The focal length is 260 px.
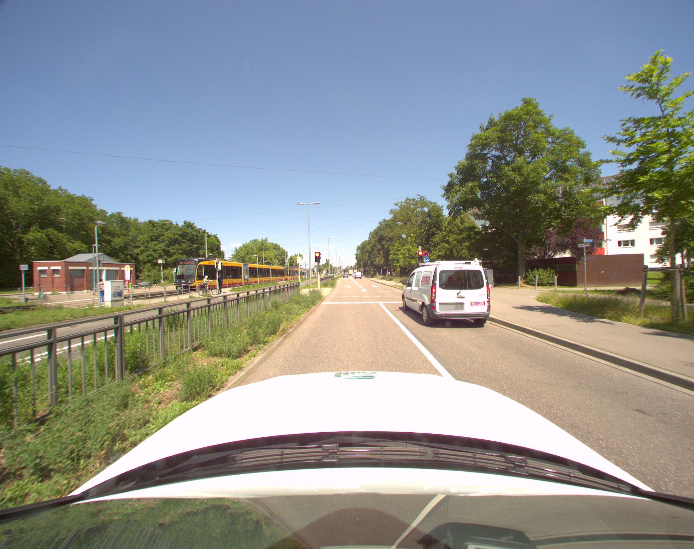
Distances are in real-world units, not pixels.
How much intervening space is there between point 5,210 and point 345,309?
7874 cm

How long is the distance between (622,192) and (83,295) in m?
36.6

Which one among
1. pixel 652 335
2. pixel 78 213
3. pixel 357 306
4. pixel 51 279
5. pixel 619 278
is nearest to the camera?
pixel 652 335

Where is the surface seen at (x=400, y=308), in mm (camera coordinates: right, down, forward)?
(2060, 1493, 11087)

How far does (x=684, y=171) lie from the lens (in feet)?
18.2

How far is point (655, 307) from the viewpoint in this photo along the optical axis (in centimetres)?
697

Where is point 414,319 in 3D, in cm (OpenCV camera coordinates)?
(203, 151, 848)

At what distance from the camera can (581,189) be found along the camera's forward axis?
23.7 ft

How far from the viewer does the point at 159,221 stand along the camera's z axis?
65.1 metres

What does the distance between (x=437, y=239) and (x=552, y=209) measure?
26.7 metres

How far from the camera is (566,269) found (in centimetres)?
1972

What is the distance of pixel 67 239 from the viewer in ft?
173

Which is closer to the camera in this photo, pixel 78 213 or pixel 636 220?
pixel 636 220

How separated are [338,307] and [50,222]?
76.0 metres

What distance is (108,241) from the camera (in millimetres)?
70645

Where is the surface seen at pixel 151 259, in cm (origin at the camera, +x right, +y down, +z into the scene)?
(-4435, -301, 5739)

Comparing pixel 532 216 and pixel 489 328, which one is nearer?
pixel 489 328

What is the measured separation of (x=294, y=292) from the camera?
522 inches

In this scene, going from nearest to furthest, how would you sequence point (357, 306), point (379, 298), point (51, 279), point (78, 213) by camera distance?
point (357, 306), point (379, 298), point (51, 279), point (78, 213)

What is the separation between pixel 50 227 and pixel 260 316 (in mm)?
72883

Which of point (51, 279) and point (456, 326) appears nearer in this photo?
point (456, 326)

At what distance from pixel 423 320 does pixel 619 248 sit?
5749 cm

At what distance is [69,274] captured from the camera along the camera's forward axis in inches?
1043
